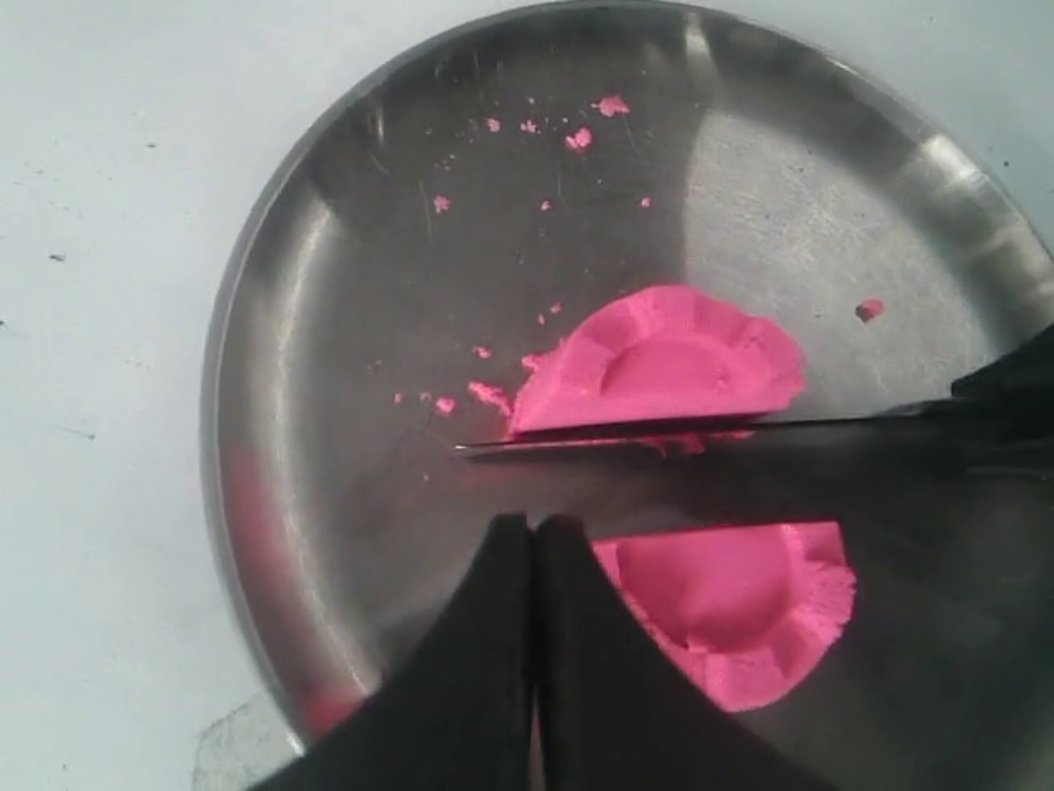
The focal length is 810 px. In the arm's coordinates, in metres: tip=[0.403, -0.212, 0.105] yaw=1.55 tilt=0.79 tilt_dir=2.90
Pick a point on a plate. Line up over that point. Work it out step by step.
Plate: at (330, 330)
Going straight down, the gripper lands at: (454, 625)
Error right in the image ≈ -0.035 m
Error up in the image ≈ 0.071 m
Image right, in the arm's axes = (cos(yaw), sin(yaw)) = (cos(1.55), sin(1.55)) = (0.021, 1.000)
Image up, in the arm's axes = (-sin(yaw), cos(yaw)) = (-1.000, 0.021)
Move = error right * image right + error up * image up = -0.035 * (0.021, 1.000) + 0.071 * (-1.000, 0.021) = (-0.072, -0.034) m
New position = tip + move = (0.403, -0.212) + (-0.072, -0.034) = (0.331, -0.246) m
Length of the move = sqrt((-0.072)^2 + (-0.034)^2) = 0.080 m
Lined up before the move (within 0.02 m)? 0.080 >= 0.02, so no
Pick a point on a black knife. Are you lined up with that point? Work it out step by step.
Black knife: at (659, 430)
Going straight down, the gripper lands at: (454, 625)
Error right in the image ≈ 0.050 m
Error up in the image ≈ 0.048 m
Image right, in the arm's axes = (cos(yaw), sin(yaw)) = (cos(1.55), sin(1.55)) = (0.021, 1.000)
Image up, in the arm's axes = (-sin(yaw), cos(yaw)) = (-1.000, 0.021)
Move = error right * image right + error up * image up = 0.050 * (0.021, 1.000) + 0.048 * (-1.000, 0.021) = (-0.047, 0.051) m
New position = tip + move = (0.403, -0.212) + (-0.047, 0.051) = (0.356, -0.161) m
Length of the move = sqrt((-0.047)^2 + 0.051^2) = 0.069 m
Lined up (within 0.02 m)? 0.069 >= 0.02, so no
